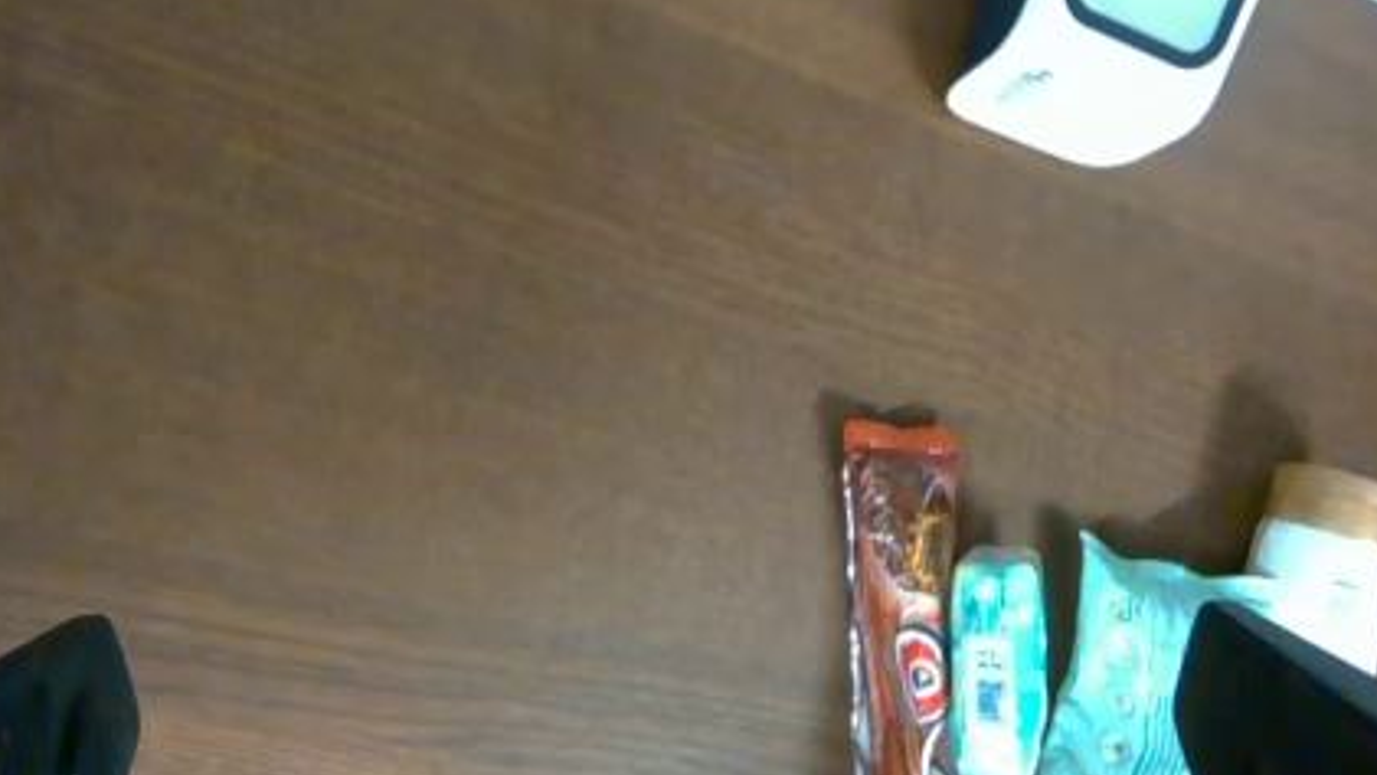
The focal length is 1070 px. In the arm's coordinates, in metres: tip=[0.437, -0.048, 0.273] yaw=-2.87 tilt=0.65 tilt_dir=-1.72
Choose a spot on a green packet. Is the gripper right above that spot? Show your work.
Green packet: pixel (999, 586)
Spot straight below the gripper: (416, 490)
Gap right in the image ~ 0.207 m
Gap up in the image ~ -0.035 m
Image right, in the arm's axes = (cos(yaw), sin(yaw)) = (cos(-2.87), sin(-2.87)) = (-0.963, -0.268)
Image up, in the arm's axes = (-sin(yaw), cos(yaw)) = (0.268, -0.963)
Move = gap right * image right + gap up * image up = 0.207 * (-0.963, -0.268) + (-0.035) * (0.268, -0.963) = (-0.209, -0.022) m
Goal = tip + move = (0.437, -0.048) + (-0.209, -0.022) = (0.228, -0.070) m
Distance to move = sqrt((-0.209)**2 + (-0.022)**2) = 0.210 m
Lined up (within 0.02 m)? 0.210 >= 0.02, so no
